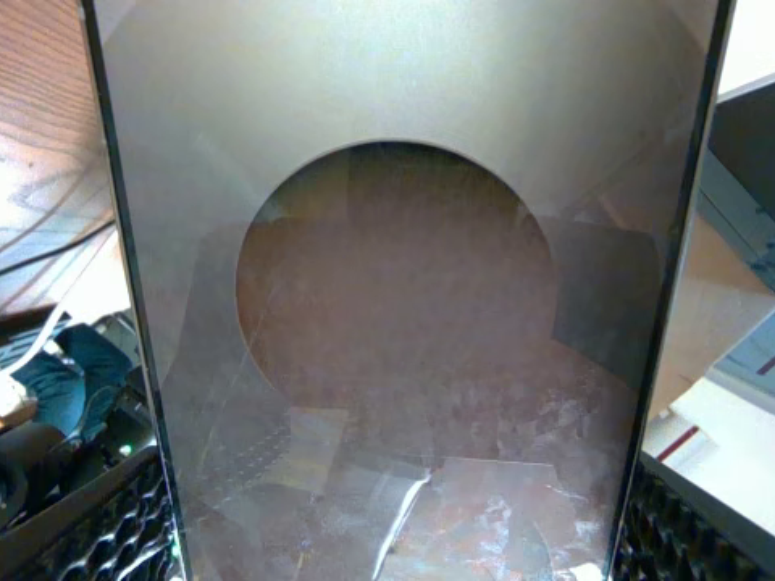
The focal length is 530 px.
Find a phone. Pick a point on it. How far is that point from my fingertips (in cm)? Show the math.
Where the fingertips would meet: at (392, 476), depth ≈ 9.5 cm
Phone: at (402, 167), depth ≈ 7.1 cm
Ahead = object depth - fingertip depth = 7.1 - 9.5 = -2.4 cm
Right of the fingertips ≈ 0.2 cm
Down from the fingertips ≈ -5.0 cm
Total distance = √(ahead² + right² + down²) = √((-2.4)² + 0.2² + (-5.0)²) = 5.5 cm
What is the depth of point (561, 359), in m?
0.080
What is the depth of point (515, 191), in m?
0.072
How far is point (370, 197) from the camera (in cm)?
7.3
